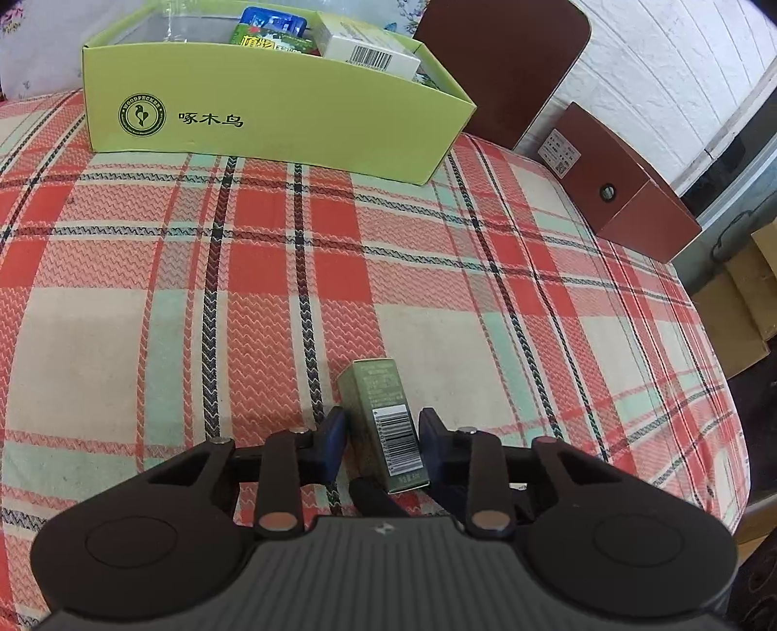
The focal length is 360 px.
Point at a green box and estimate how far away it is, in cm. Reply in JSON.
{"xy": [381, 428], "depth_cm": 13.9}
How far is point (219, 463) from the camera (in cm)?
8.1
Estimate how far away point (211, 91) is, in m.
0.171
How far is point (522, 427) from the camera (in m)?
0.207
